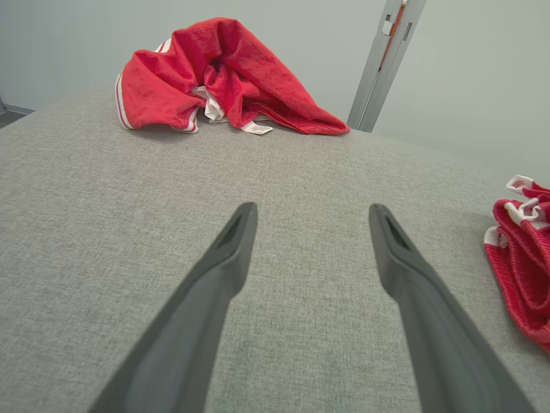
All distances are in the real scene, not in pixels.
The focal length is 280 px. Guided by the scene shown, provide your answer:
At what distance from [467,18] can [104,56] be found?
2.721 feet

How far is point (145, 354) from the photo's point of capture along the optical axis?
5.8 centimetres

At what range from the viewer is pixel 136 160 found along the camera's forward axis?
256 millimetres

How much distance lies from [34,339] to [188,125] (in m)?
0.209

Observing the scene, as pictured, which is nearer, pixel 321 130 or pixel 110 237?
pixel 110 237

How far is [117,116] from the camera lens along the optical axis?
317 millimetres

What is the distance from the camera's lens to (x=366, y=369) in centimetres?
15.3

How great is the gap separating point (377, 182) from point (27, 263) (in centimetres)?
28.1

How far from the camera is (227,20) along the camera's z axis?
28.1cm

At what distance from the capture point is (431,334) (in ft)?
0.193

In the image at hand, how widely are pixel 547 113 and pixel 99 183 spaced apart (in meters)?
0.901

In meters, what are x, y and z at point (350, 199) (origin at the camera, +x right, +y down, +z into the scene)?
(0.070, -0.006, 0.253)

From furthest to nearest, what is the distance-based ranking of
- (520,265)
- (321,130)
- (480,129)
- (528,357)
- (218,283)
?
(480,129) > (321,130) > (520,265) > (528,357) > (218,283)

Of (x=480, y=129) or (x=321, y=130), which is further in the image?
(x=480, y=129)

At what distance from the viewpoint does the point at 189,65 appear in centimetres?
29.4

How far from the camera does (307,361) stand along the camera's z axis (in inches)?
6.01

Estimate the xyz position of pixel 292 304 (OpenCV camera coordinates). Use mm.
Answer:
(11, 60, 173)

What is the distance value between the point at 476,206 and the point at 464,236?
6.7cm

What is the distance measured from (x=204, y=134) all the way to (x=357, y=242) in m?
0.196

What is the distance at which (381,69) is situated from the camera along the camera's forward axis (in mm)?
606

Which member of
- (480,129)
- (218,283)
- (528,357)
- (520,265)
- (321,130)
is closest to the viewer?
(218,283)

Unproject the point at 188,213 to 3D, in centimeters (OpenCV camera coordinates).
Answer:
(-6.4, 0.5, 21.6)
